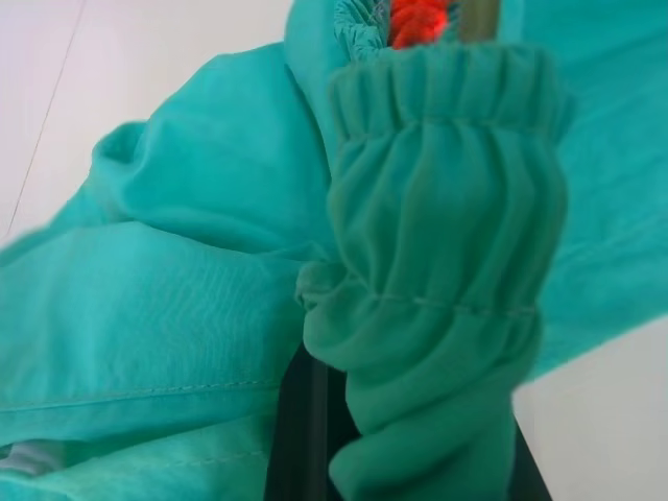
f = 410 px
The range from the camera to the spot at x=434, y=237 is 6.1 cm.
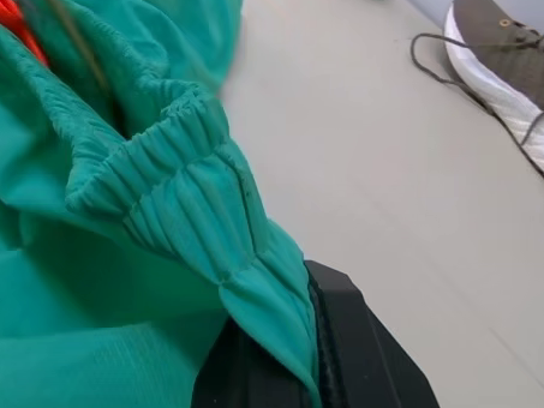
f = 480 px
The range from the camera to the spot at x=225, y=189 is 7.0 cm.
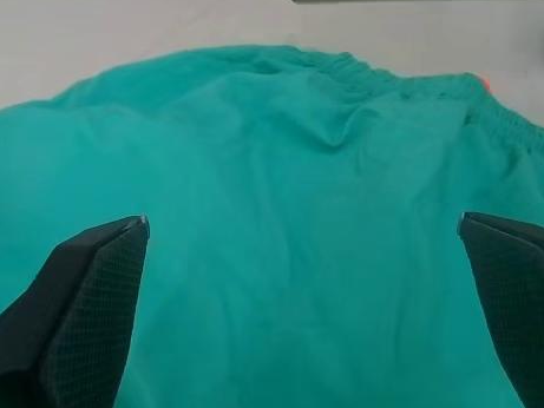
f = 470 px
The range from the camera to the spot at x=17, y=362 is 5.8 cm.
